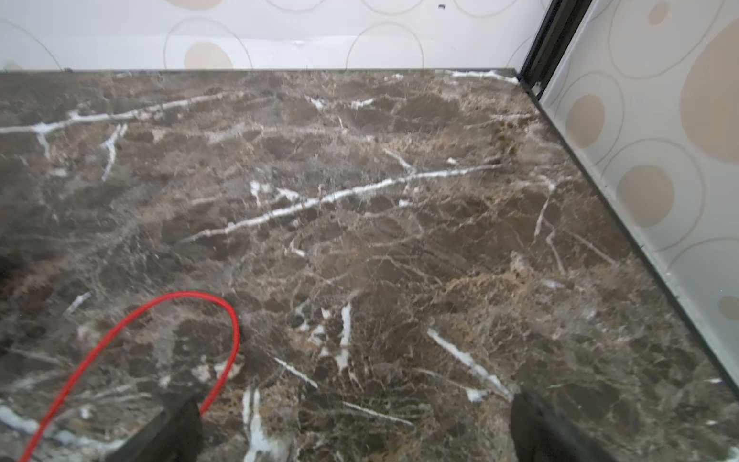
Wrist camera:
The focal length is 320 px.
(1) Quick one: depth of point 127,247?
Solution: 22.4 cm
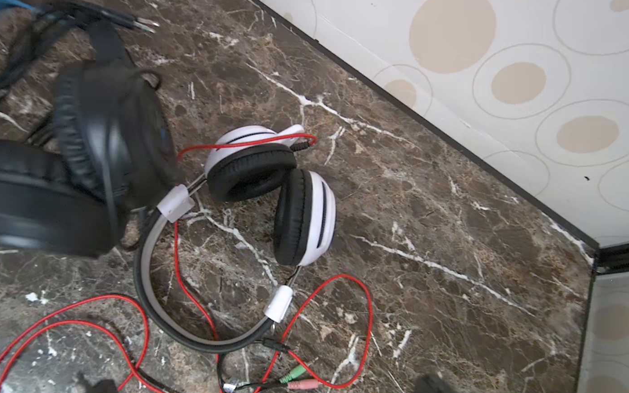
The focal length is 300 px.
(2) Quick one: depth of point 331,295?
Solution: 36.9 cm
